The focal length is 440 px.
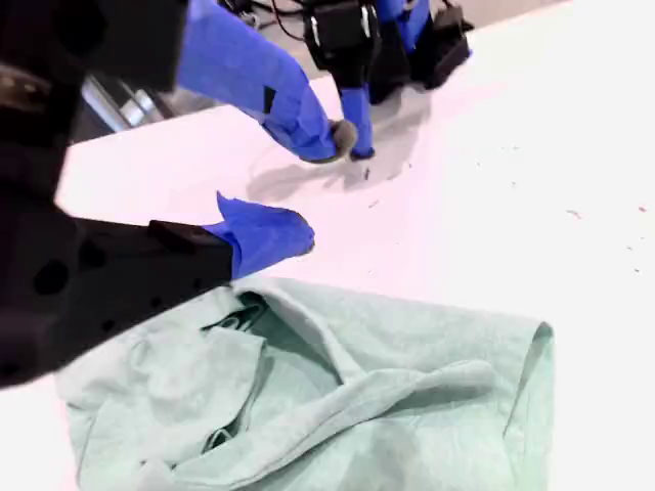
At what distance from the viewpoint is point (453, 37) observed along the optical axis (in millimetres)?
346

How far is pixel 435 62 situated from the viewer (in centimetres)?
33.9
